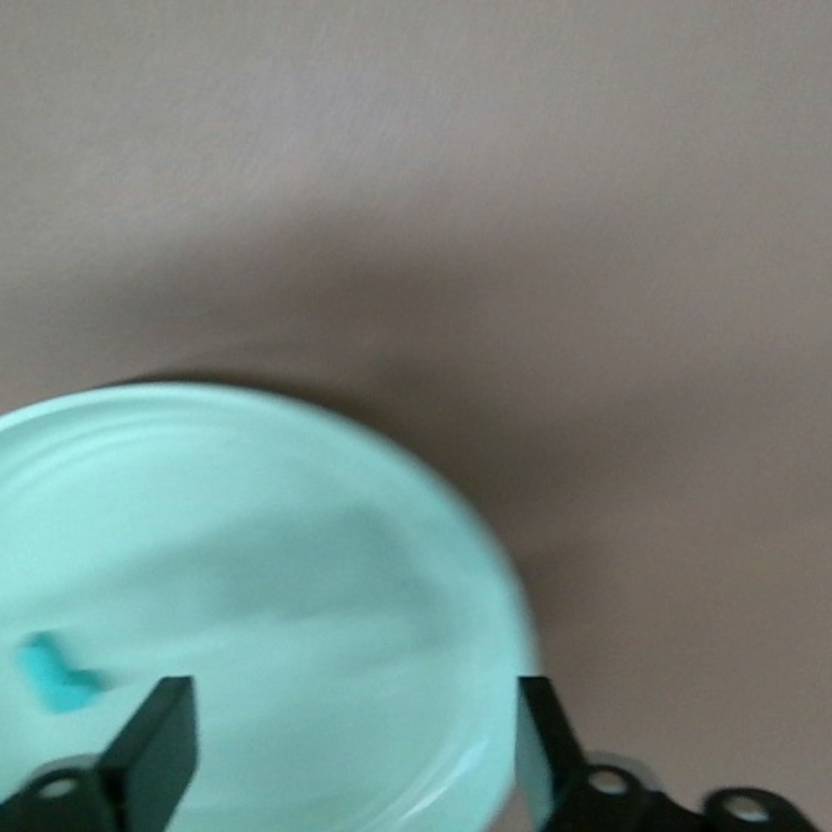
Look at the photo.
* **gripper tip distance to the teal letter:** 0.11m.
